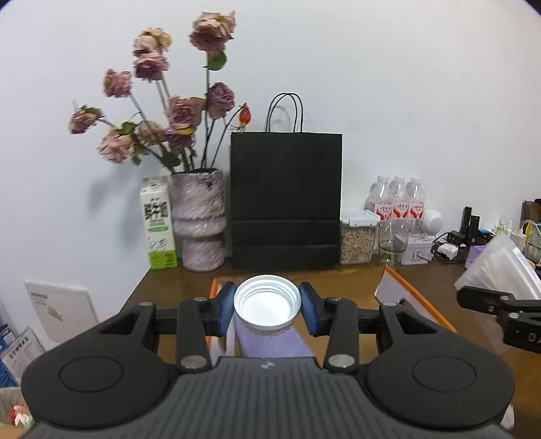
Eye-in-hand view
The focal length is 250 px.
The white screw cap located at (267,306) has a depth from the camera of 13 cm.
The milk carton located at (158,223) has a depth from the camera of 58 cm.
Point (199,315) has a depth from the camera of 9 cm.
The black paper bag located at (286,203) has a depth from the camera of 57 cm.
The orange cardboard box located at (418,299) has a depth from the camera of 35 cm.
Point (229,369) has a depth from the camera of 6 cm.
